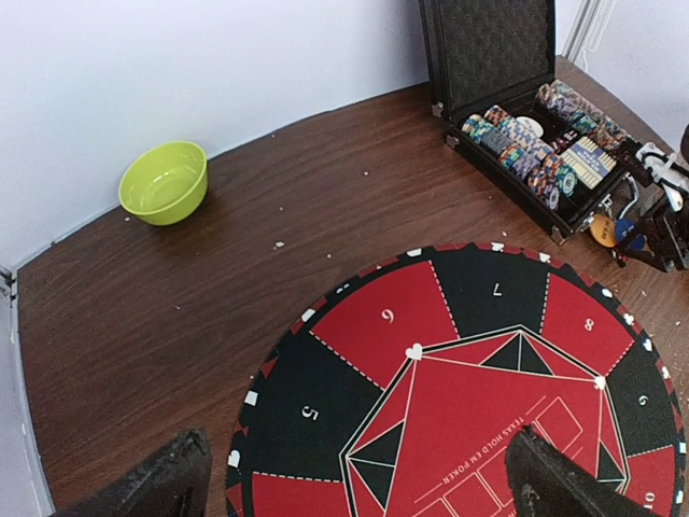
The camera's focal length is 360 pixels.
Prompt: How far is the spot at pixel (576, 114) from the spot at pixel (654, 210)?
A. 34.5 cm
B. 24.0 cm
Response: B

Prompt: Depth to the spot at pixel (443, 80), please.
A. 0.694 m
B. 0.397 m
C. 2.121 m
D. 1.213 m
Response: B

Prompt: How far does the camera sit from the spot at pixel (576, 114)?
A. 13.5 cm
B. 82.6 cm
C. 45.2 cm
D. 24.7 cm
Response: C

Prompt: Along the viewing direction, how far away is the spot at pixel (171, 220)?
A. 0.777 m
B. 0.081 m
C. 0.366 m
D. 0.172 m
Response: C

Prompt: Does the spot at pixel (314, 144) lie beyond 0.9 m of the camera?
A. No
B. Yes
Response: A

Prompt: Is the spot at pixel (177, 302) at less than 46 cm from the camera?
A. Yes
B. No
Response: A

